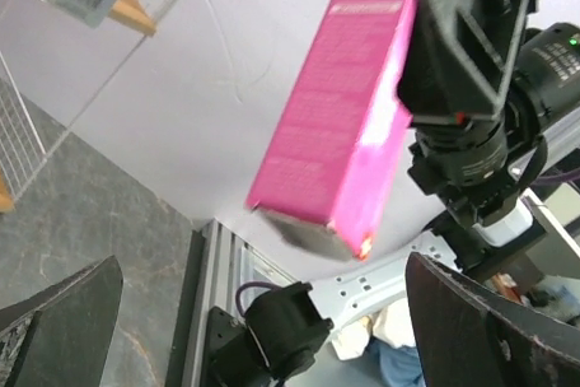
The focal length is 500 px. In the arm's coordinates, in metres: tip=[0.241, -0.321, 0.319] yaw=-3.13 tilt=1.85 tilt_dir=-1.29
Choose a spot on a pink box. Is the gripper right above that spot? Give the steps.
Pink box: at (324, 178)
Where the gripper would land: below the image
Offset right in the image ≈ 0.000 m
Offset up in the image ≈ 0.018 m
Image right, in the arm's axes = (cos(yaw), sin(yaw)) = (cos(-3.13), sin(-3.13)) = (-1.000, -0.012)
Image up, in the arm's axes = (-sin(yaw), cos(yaw)) = (0.012, -1.000)
Move = offset right × image right + offset up × image up = 0.000 × (-1.000, -0.012) + 0.018 × (0.012, -1.000) = (0.000, -0.018) m
Goal = tip + move = (0.241, -0.321) + (0.000, -0.018) = (0.241, -0.339) m
Distance to move = √(0.000² + (-0.018)²) = 0.018 m
Lined up (within 0.02 m)? 0.018 < 0.02, so yes
